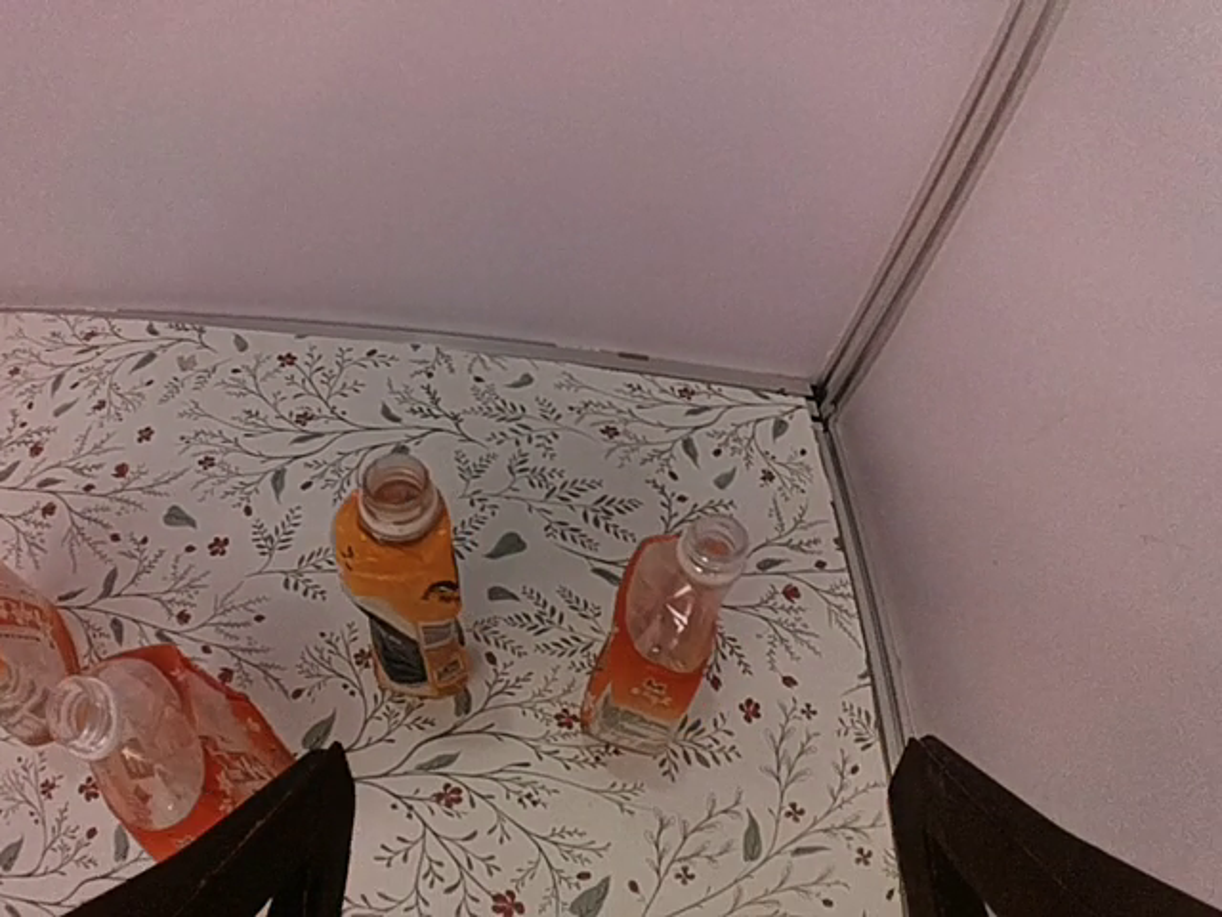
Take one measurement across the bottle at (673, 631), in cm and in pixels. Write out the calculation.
Real span ≈ 4.8 cm
Edge pixels: (615, 611), (712, 645)
Apparent span = √((712 - 615)² + (645 - 611)²) = 103 px
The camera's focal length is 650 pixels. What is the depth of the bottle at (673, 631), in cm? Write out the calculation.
Distance = focal length × real span / apparent span = 650 × 4.8 / 103 = 30.3 cm
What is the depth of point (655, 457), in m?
0.545
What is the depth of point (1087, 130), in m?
0.329
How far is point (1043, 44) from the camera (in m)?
0.355
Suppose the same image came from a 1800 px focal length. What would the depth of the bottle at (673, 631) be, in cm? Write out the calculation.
Distance = focal length × real span / apparent span = 1800 × 4.8 / 103 = 83.9 cm
